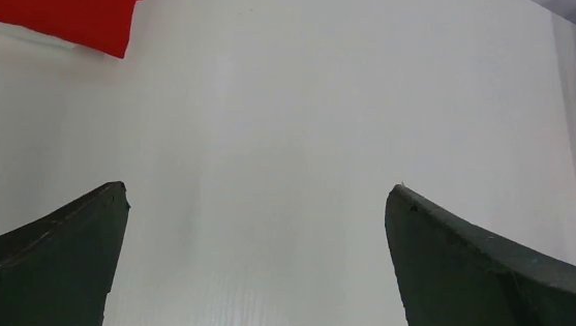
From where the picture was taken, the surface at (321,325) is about 37.7 centimeters away.
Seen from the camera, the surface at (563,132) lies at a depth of 62.3 centimeters.
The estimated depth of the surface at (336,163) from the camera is 42.4 centimeters.
